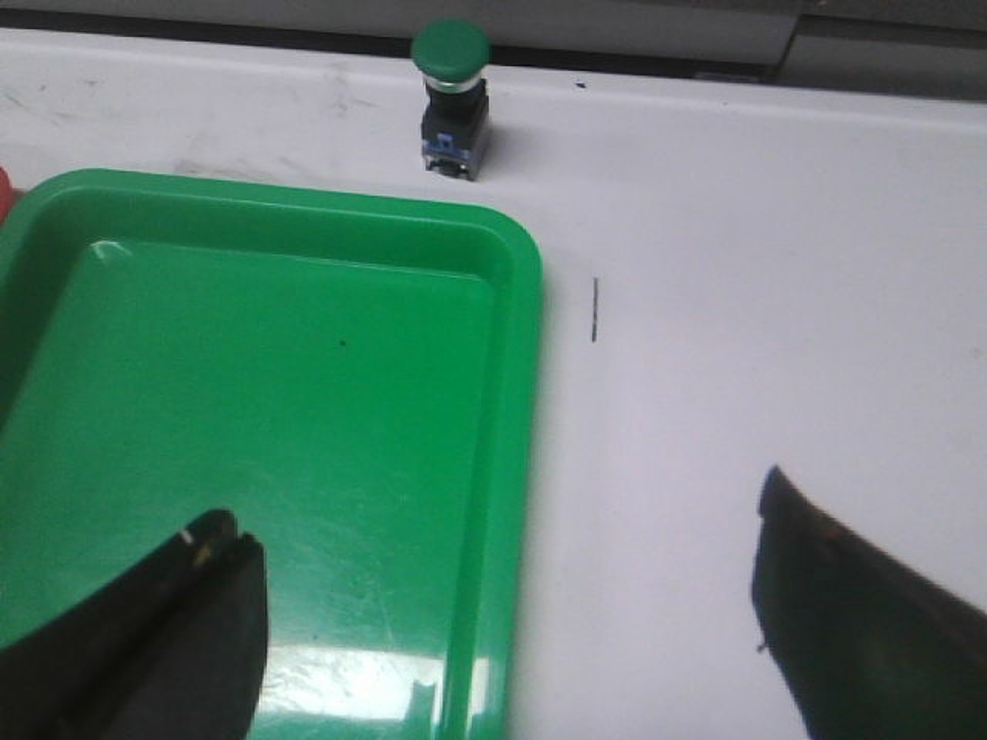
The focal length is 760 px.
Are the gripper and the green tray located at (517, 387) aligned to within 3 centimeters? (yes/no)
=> no
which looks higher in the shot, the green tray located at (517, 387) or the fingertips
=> The green tray located at (517, 387) is higher in the shot.
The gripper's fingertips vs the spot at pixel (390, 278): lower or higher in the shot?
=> The gripper's fingertips are lower in the shot.
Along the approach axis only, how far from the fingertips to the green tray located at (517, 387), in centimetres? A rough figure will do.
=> Around 21 centimeters forward.
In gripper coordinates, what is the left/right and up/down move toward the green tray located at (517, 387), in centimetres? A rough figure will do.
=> It's 1 centimeter right and 6 centimeters down.
